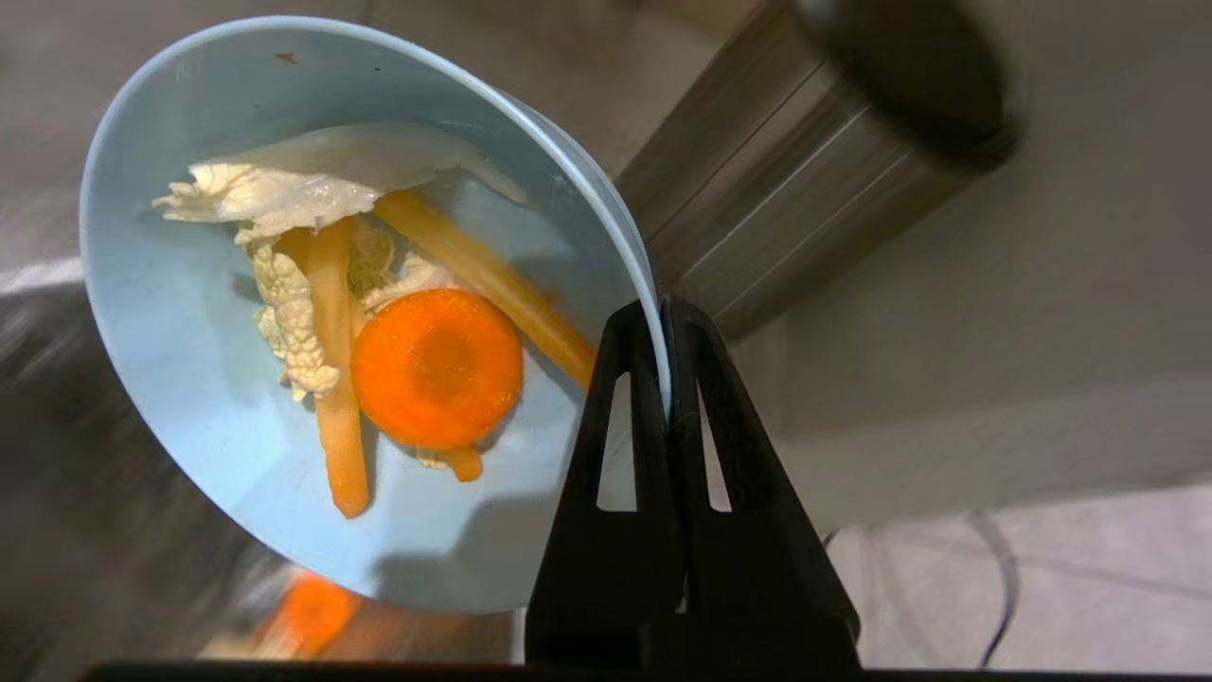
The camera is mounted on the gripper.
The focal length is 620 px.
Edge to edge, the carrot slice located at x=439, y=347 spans 4.4 cm.
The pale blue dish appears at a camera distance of 17.0 cm.
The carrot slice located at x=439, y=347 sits 16.3 cm from the camera.
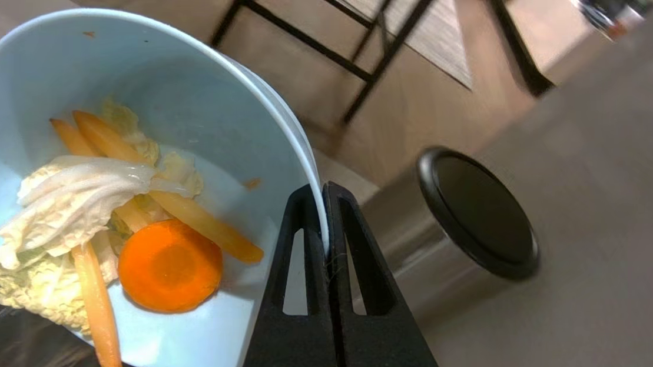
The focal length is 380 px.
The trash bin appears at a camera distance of 43.1 cm.
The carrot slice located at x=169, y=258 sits 16.5 cm from the camera.
